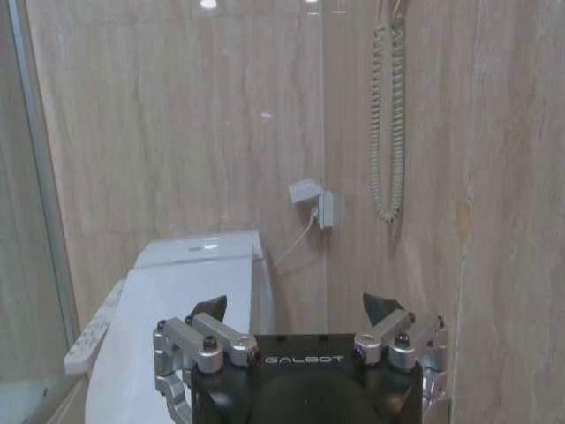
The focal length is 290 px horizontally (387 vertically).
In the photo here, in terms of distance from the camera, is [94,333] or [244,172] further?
[244,172]

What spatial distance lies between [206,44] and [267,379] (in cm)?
106.6

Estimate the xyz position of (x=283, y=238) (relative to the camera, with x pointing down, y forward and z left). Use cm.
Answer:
(6.5, 113.4, 0.6)

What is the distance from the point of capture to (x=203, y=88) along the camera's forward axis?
40.91 inches

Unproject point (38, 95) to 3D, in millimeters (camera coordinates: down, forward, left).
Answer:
(-320, 1005, 871)

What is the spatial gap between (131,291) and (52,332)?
0.593 m

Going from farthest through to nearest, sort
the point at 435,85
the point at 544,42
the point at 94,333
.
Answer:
the point at 94,333, the point at 435,85, the point at 544,42

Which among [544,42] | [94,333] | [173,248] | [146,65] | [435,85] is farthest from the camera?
[146,65]

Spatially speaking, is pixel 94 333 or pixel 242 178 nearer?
pixel 94 333

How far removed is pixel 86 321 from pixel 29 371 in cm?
20.0

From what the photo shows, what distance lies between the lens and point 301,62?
104.8 centimetres

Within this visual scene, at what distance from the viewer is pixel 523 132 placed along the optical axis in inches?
9.96

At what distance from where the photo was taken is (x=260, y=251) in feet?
3.126

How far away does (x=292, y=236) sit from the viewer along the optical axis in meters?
1.133

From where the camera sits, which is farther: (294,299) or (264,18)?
(294,299)

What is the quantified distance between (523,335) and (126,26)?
3.959ft

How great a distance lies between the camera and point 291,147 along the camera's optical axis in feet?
3.575

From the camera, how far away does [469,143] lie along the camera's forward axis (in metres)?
0.319

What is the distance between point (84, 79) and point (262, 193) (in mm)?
697

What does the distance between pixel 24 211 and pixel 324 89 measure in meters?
1.091

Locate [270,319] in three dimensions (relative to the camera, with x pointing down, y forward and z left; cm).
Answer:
(25.8, 96.5, 5.0)

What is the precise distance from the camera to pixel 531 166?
0.245 metres

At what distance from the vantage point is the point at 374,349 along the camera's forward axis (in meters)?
0.131
